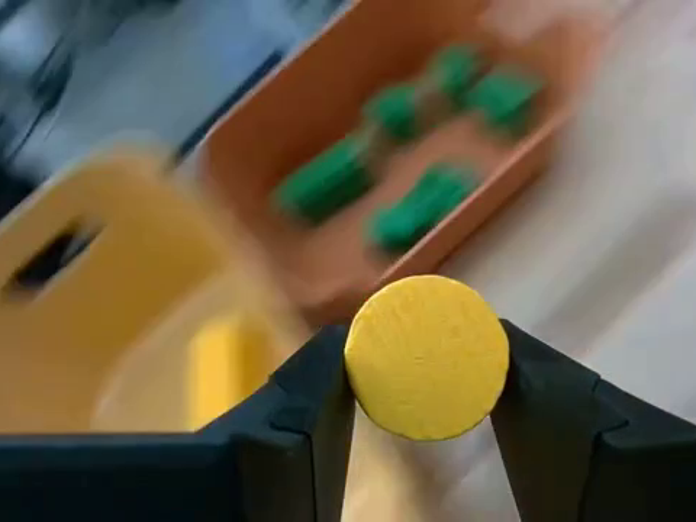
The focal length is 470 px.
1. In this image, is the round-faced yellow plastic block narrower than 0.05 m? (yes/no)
Yes
